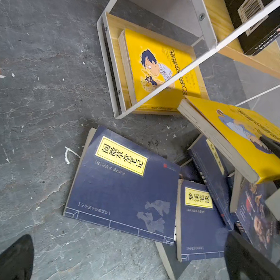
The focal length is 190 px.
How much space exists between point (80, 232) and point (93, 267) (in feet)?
0.153

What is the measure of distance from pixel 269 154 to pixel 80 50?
1.129 feet

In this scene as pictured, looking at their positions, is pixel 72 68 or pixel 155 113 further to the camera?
pixel 155 113

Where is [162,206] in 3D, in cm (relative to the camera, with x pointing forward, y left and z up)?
(33.6, -3.8, -10.7)

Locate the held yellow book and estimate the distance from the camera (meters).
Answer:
(240, 140), 0.245 meters

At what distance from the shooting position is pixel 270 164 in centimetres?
23.3

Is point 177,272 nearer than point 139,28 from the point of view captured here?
Yes

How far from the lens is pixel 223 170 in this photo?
497 mm

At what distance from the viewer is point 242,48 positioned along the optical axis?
0.257m

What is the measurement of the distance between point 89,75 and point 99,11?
16.6 centimetres

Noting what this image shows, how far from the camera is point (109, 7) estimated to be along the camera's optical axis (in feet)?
1.221

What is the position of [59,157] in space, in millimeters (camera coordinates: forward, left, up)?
(279, 120, -24)

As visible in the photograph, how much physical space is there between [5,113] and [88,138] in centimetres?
11.9

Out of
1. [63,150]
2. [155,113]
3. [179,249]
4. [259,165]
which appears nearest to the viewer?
[259,165]

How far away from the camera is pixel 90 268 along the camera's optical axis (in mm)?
264

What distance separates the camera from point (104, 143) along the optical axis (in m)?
0.297

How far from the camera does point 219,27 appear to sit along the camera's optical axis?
0.231m

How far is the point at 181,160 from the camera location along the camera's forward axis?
44.2 cm
